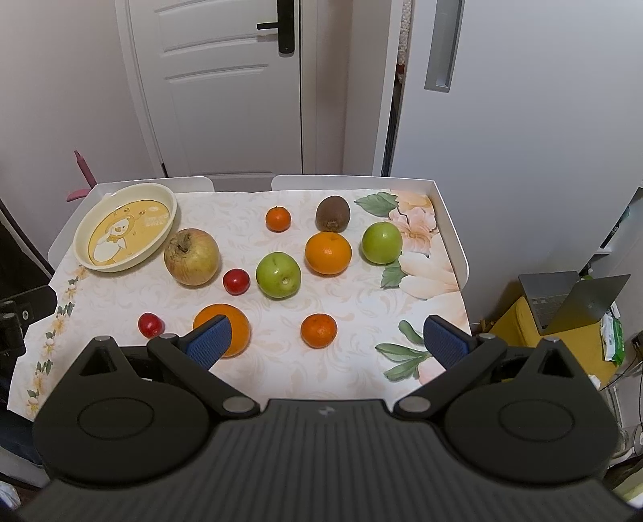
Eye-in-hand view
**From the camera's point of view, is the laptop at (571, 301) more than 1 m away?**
no

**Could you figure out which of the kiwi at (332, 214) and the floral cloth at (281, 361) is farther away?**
the kiwi

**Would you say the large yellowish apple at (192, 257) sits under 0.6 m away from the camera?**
yes

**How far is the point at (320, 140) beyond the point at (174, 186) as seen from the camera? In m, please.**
approx. 0.854 m

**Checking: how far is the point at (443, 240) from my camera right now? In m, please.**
approx. 0.426 m

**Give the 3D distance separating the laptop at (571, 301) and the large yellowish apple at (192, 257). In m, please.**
approx. 0.793 m

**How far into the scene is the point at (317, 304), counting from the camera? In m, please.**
approx. 0.352 m

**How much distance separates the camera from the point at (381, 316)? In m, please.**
approx. 0.342 m

